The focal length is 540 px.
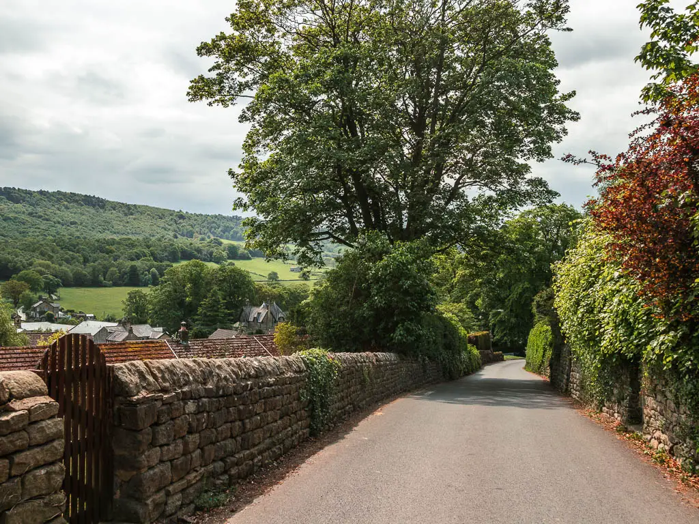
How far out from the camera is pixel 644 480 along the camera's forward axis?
700 centimetres

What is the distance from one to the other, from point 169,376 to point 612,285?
7449 mm

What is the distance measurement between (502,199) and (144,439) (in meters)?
19.9

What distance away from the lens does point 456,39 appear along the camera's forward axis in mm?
21766

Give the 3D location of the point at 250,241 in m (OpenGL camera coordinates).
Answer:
(-4.47, 0.94, -24.52)

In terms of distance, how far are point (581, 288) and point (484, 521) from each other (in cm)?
781

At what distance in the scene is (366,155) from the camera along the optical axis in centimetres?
2036

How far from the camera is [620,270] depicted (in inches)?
346

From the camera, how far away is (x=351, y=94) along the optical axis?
66.5ft

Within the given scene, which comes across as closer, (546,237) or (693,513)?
(693,513)

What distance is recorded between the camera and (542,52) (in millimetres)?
21656

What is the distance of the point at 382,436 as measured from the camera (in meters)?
9.69

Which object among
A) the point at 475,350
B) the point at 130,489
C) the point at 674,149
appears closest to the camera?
the point at 130,489

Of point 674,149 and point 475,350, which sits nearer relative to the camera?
point 674,149

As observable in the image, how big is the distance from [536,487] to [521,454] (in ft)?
6.26

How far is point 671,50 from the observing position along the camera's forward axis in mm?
9414

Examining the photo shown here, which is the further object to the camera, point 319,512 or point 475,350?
point 475,350

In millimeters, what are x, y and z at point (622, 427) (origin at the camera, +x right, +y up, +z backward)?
(5272, -3200, -10469)

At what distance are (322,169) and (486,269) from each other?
9434mm

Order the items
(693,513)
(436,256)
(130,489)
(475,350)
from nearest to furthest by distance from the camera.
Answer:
(130,489)
(693,513)
(436,256)
(475,350)

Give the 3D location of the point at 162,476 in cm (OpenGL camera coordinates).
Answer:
(-176, -201, -508)

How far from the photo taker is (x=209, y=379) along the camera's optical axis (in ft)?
20.1

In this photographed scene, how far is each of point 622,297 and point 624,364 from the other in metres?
2.74
